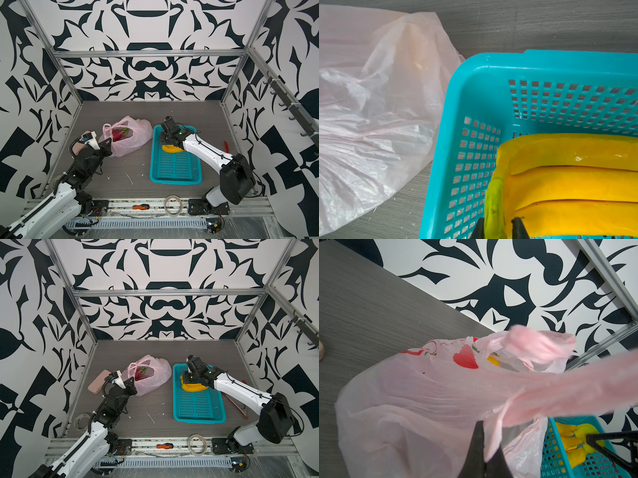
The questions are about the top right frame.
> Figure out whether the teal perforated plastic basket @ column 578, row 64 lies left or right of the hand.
From what I can see, right.
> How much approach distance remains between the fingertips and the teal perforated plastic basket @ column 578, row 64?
Around 64 mm to go.
